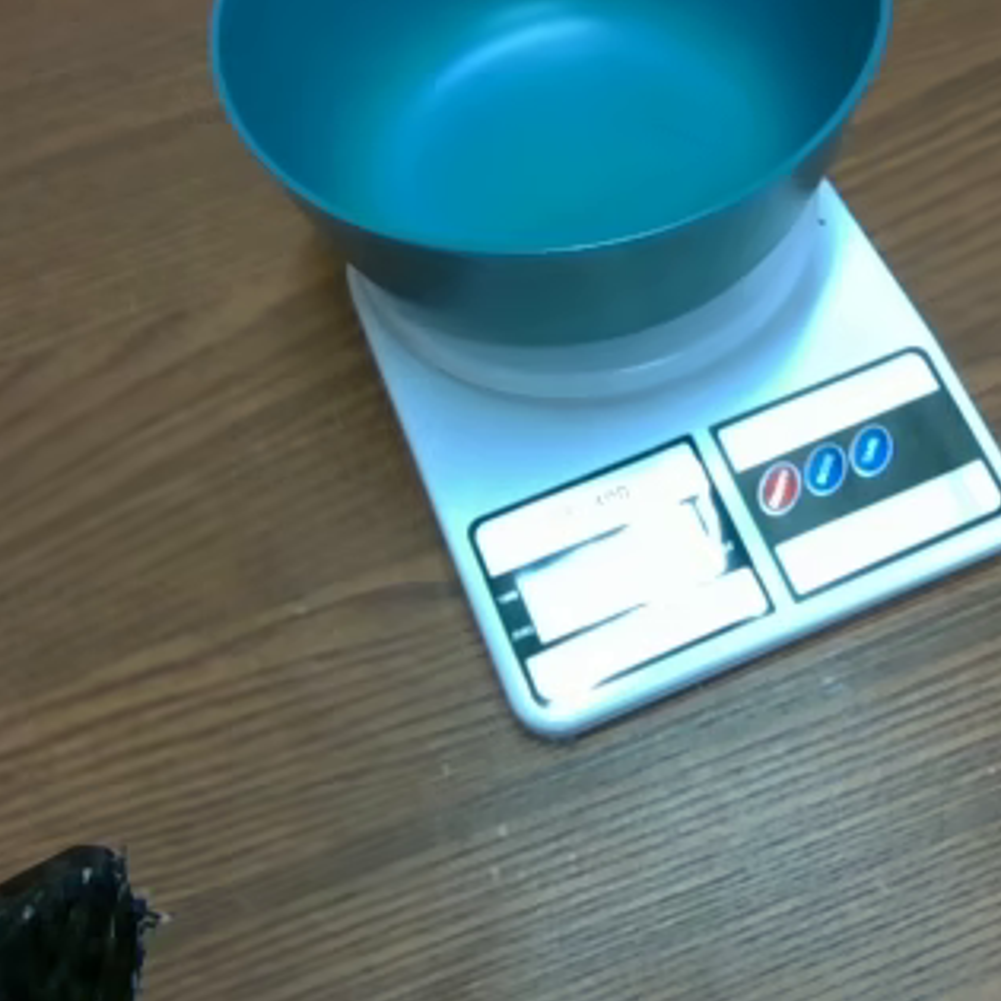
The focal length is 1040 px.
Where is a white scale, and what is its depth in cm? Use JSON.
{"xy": [713, 478], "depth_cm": 28.7}
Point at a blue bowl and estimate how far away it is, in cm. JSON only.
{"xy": [544, 135], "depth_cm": 31.3}
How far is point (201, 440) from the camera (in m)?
0.324
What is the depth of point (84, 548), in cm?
31.0
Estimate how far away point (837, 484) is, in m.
0.287
